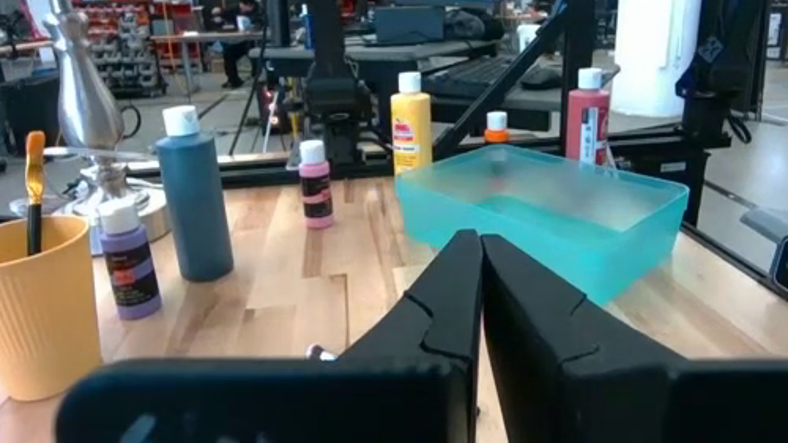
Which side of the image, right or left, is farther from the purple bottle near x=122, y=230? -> Right
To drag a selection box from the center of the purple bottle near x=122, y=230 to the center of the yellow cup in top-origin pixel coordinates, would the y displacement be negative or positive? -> Positive
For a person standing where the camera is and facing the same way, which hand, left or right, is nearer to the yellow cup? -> Left
